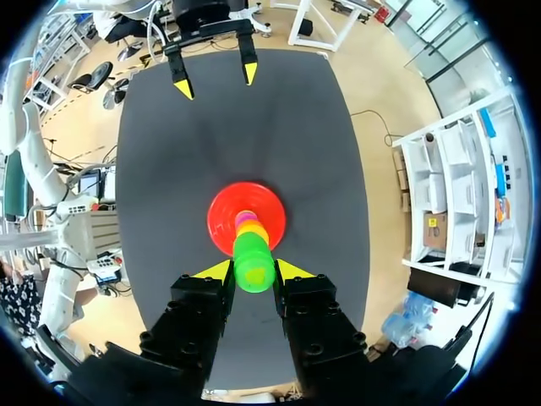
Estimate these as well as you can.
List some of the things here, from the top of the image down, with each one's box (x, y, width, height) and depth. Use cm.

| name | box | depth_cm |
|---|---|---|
| cardboard box | [393, 150, 12, 21] | 118.4 |
| cardboard box | [396, 170, 12, 20] | 116.6 |
| red plate | [207, 182, 79, 74] | 37.9 |
| cardboard box | [402, 192, 9, 20] | 116.0 |

